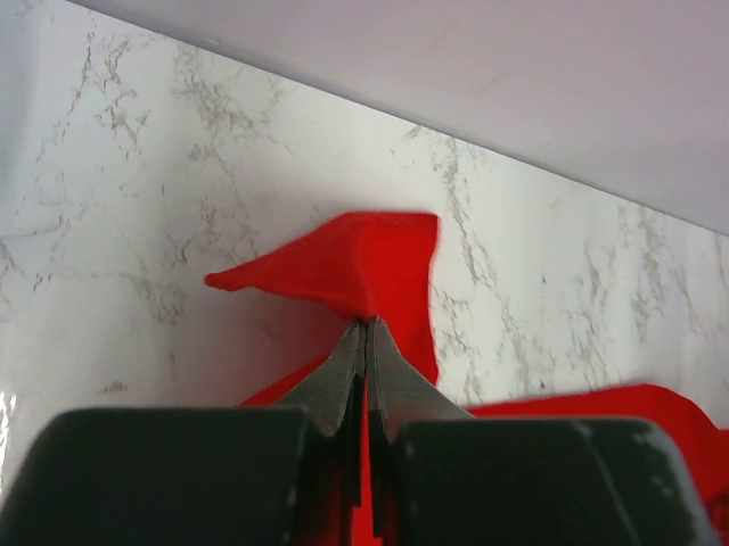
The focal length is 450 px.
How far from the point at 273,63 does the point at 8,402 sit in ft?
0.673

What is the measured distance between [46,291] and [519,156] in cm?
31.9

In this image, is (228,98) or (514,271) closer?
(228,98)

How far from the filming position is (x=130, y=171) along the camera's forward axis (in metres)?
0.208

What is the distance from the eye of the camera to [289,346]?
0.245 m

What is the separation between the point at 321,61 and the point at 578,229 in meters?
0.265

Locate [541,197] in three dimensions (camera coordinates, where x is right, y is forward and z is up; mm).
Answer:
(139, 363, 63)

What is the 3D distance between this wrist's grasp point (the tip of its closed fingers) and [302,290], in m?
0.079

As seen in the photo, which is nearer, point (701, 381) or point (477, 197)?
point (477, 197)

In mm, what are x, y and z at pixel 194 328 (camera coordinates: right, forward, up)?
(-87, 219, -26)

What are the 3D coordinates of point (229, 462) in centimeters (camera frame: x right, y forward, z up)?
(-1.0, 3.1, -1.3)

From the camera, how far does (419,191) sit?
11.72 inches

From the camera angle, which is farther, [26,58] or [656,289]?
[656,289]

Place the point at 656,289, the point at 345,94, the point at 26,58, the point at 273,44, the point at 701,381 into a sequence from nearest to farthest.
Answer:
the point at 26,58 < the point at 273,44 < the point at 345,94 < the point at 656,289 < the point at 701,381

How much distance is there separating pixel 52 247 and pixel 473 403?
0.863ft

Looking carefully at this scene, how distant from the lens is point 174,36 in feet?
0.730

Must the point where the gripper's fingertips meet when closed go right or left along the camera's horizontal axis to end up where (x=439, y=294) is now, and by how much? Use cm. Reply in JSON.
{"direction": "right", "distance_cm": 4.7}

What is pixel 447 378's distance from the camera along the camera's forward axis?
0.989ft

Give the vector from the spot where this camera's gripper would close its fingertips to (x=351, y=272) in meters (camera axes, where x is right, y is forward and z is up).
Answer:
(-0.008, 0.070, 0.020)

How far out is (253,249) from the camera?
0.778ft

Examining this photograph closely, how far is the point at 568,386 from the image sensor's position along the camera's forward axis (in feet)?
1.213

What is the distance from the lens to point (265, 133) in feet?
0.800

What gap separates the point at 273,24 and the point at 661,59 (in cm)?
18.8

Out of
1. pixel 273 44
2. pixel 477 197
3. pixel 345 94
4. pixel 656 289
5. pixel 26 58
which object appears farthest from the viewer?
pixel 656 289

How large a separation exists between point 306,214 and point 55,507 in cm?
23.1

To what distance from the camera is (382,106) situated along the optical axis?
285mm

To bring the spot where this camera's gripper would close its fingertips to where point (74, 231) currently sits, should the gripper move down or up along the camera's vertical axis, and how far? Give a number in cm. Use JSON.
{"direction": "up", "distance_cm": 3.8}
